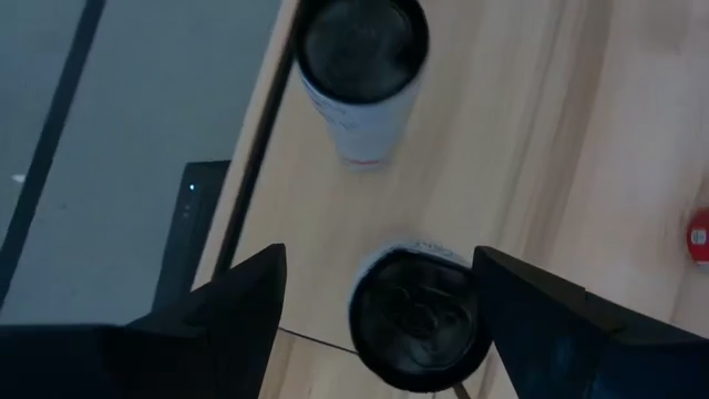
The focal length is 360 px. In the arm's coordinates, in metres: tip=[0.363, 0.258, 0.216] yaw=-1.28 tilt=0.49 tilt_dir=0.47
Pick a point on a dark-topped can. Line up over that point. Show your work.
Dark-topped can: pixel (419, 321)
Spot straight below the gripper: (390, 263)
Error right in the image ≈ 0.010 m
Error up in the image ≈ -0.021 m
Image right, in the arm's axes = (cos(yaw), sin(yaw)) = (cos(-1.28), sin(-1.28)) = (0.287, -0.958)
Image up, in the arm's axes = (-sin(yaw), cos(yaw)) = (0.958, 0.287)
Move = error right · image right + error up · image up = 0.010 · (0.287, -0.958) + (-0.021) · (0.958, 0.287) = (-0.017, -0.016) m
Target = tip + move = (0.363, 0.258) + (-0.017, -0.016) = (0.346, 0.242) m
Distance to move = √((-0.017)² + (-0.016)²) = 0.023 m
Lined up before the move (within 0.02 m)? 0.023 ≥ 0.02, so no
